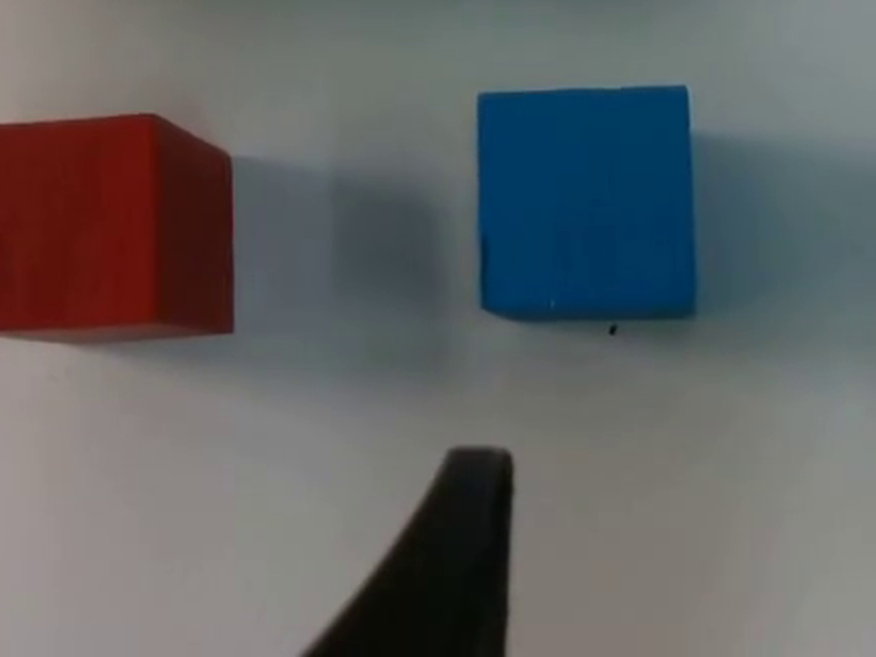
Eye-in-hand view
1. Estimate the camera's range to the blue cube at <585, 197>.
27.8 centimeters
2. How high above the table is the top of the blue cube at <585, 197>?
5.1 centimeters
